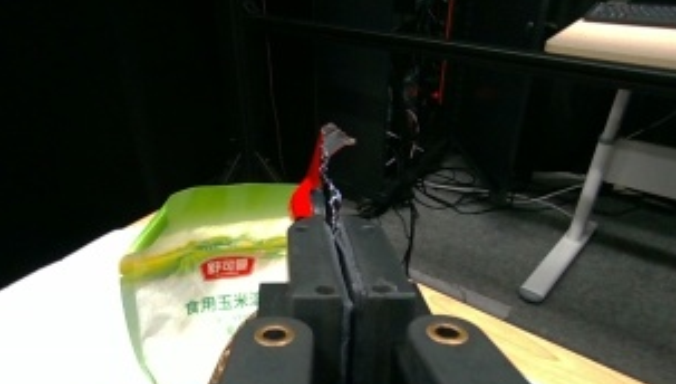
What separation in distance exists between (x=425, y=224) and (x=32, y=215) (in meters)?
1.292

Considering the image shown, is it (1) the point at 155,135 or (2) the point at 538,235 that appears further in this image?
(2) the point at 538,235

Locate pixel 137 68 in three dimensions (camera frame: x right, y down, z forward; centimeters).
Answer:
(-56.9, -35.1, 134.5)

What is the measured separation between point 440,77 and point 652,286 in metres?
1.076

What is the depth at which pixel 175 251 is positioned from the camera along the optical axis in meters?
0.317

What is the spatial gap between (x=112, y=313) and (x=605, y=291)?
4.894ft

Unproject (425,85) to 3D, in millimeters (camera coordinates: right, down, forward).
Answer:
(348, -428, 2046)

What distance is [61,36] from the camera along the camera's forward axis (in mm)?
1159

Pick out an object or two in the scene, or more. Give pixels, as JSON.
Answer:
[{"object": "red seal", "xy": [306, 188]}]

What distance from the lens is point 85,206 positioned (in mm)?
1341

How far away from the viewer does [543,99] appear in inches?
72.63

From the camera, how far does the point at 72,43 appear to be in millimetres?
1186

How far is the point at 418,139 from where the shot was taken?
2043 millimetres

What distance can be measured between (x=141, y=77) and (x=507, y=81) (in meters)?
1.186

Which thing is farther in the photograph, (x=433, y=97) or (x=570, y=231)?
(x=433, y=97)

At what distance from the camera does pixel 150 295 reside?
318mm

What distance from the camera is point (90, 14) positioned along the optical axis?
3.936 feet

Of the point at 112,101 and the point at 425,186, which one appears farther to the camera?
the point at 425,186
